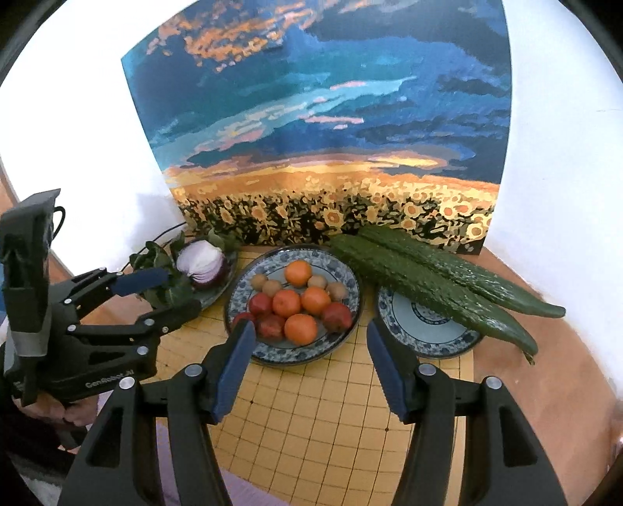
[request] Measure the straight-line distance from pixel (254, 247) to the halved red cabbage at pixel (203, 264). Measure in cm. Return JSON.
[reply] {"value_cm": 10.2}
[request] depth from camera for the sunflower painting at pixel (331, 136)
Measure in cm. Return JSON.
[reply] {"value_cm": 23.5}
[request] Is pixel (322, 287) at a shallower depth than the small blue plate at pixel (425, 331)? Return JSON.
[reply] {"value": false}
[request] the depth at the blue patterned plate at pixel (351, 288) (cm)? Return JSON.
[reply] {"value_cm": 27.7}
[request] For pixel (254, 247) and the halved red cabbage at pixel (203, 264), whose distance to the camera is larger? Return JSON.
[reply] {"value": "pixel (254, 247)"}
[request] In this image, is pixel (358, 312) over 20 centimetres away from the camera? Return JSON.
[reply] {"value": true}
